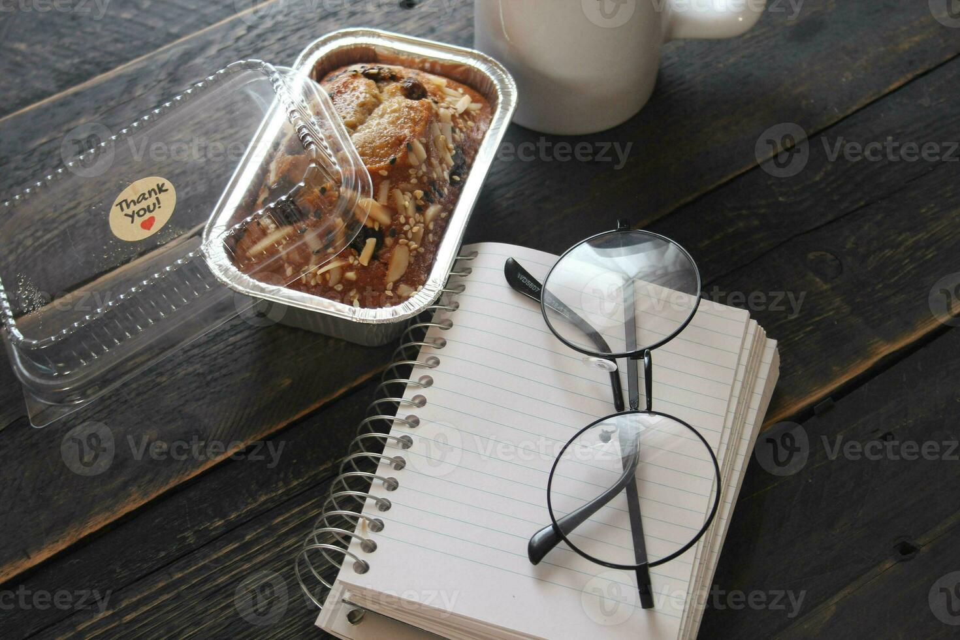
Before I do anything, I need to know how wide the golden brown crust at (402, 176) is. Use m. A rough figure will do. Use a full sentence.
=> To fit around the golden brown crust at (402, 176), the fingers should spread 0.07 m.
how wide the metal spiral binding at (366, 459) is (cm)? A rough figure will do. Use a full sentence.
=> A gripper closing on the metal spiral binding at (366, 459) needs an opening of about 2 cm.
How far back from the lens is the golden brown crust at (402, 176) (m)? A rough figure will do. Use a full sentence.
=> In this image, the depth of the golden brown crust at (402, 176) is roughly 0.47 m.
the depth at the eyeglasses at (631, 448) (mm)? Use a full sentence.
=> The z-distance from the camera to the eyeglasses at (631, 448) is 427 mm.
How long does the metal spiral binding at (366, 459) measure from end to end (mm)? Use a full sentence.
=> The longest measurement of the metal spiral binding at (366, 459) is around 136 mm.
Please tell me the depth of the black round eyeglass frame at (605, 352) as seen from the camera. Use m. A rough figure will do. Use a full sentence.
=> The estimated depth of the black round eyeglass frame at (605, 352) from the camera is 0.45 m.
